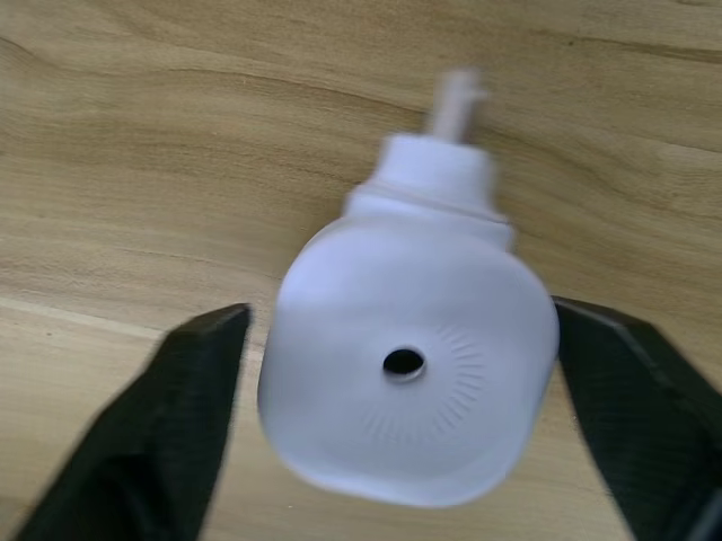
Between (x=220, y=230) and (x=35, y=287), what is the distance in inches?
2.23

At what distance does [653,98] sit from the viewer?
0.107m

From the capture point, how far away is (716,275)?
117 mm

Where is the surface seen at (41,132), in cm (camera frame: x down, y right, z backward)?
(-3.6, -8.3, -11.2)

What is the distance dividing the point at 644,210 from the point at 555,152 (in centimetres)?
2.9

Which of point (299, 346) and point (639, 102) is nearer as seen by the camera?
point (299, 346)

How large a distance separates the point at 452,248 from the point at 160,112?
3.24 inches

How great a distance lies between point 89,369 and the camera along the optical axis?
128mm

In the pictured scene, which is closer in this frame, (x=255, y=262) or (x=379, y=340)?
(x=379, y=340)

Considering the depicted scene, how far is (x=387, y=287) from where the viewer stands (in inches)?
3.18

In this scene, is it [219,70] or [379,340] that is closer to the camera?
[379,340]

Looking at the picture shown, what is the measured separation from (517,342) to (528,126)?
0.188ft

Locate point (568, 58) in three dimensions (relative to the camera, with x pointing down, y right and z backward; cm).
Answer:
(-5.2, 5.0, -10.5)

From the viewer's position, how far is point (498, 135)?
4.30 inches

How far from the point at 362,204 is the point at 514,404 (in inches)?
1.90

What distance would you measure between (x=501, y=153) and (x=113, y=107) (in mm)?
99

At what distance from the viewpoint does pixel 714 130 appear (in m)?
0.109

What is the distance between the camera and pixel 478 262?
0.082 m

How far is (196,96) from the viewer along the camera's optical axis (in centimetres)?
11.0

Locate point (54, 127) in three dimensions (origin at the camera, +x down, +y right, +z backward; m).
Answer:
(-0.038, -0.079, -0.112)

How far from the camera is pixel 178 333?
7.6 centimetres
